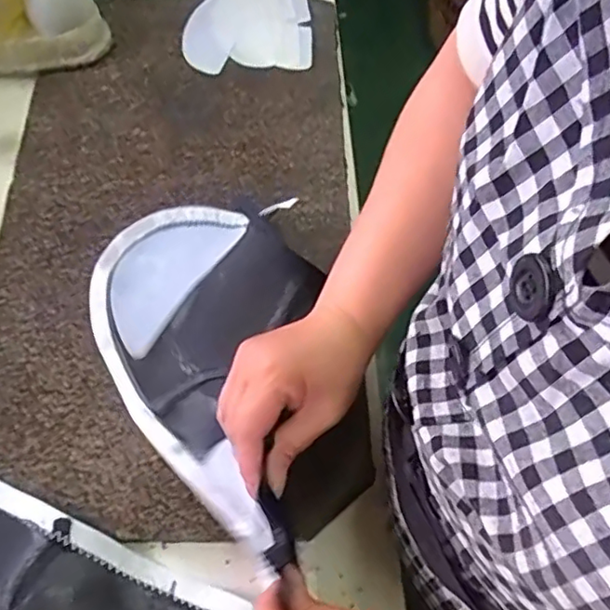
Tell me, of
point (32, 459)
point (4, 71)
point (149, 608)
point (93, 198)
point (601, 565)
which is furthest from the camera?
point (4, 71)

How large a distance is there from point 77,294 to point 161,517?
219mm

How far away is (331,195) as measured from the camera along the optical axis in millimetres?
607

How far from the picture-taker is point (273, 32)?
2.382 ft

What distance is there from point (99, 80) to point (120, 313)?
1.009ft

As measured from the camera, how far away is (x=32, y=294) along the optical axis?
0.554 metres

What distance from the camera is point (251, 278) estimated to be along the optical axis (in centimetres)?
52.6

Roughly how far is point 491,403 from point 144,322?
36.2 centimetres

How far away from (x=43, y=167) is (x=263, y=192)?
0.231m

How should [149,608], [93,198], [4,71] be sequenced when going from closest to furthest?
[149,608] → [93,198] → [4,71]

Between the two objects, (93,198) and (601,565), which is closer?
(601,565)

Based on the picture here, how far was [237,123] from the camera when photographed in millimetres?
655

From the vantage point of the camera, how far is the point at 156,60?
2.323ft

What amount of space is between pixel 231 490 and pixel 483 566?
0.696 feet

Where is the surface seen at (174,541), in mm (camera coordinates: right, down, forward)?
(-98, 178, 454)

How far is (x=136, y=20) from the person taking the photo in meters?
0.739

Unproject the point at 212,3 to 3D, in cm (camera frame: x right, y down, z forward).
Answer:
(-11.5, -37.4, 75.6)

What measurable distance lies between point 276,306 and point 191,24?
1.388 ft

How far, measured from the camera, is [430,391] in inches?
12.01

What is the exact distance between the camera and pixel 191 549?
0.462 m

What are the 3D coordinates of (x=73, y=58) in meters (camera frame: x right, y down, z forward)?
(-0.259, -0.277, 0.684)
